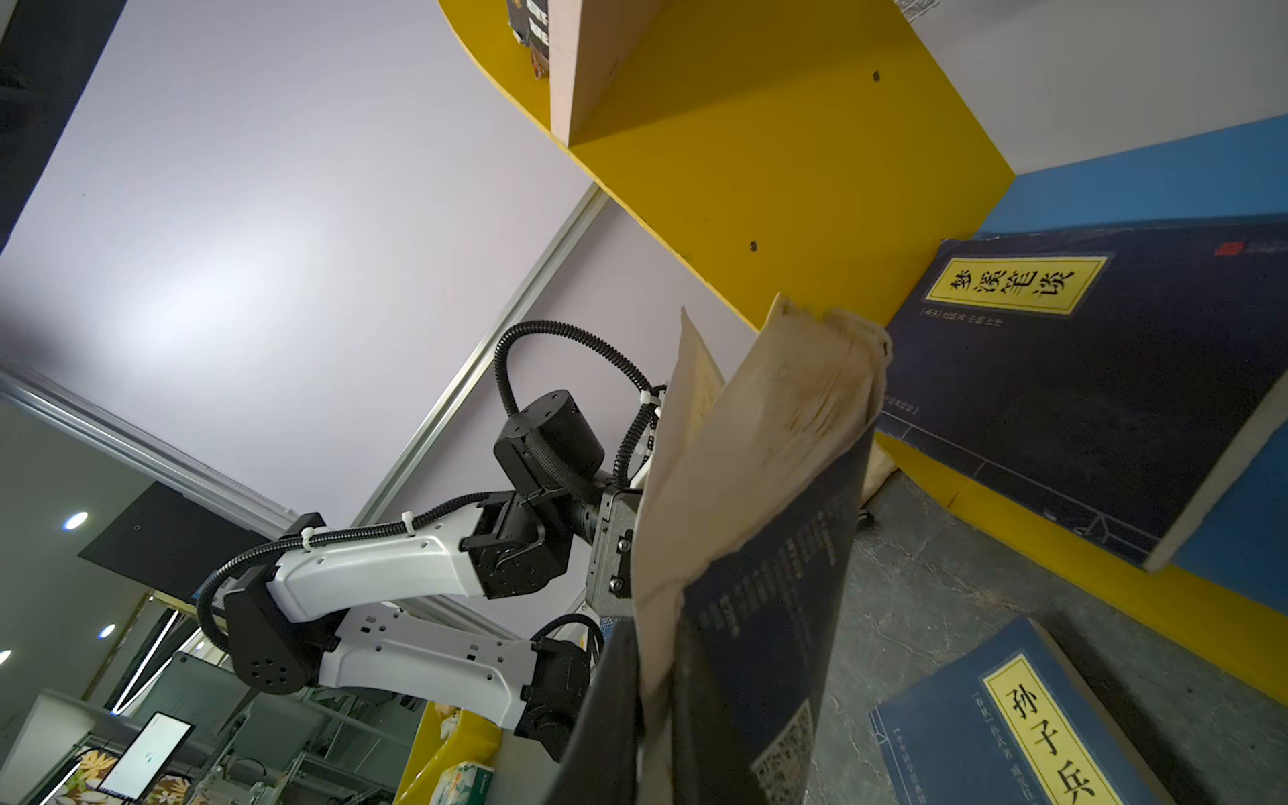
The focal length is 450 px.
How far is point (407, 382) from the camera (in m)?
0.69
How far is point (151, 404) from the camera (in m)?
0.65
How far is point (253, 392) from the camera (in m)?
0.67
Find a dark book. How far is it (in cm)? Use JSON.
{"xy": [1089, 367], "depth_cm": 20.0}
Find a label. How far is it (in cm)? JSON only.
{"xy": [1017, 283], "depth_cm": 25.2}
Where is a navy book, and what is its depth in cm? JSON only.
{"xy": [999, 733], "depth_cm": 26.3}
